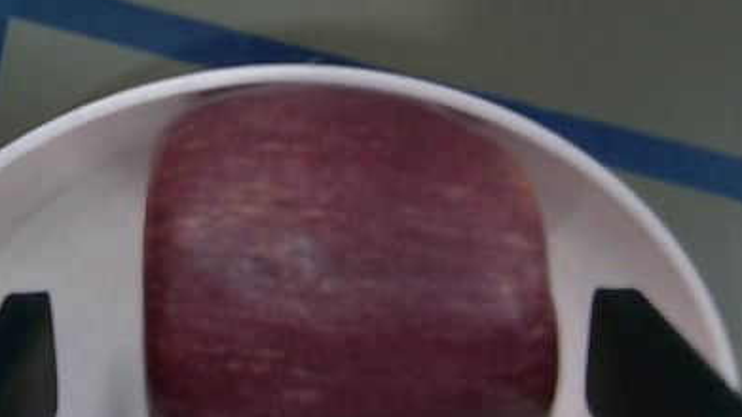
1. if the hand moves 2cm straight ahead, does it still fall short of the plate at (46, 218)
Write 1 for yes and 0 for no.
1
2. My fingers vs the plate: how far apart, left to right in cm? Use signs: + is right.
-5.7
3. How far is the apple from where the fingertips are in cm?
3.8
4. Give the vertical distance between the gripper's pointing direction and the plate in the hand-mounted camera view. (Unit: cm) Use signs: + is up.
+0.7
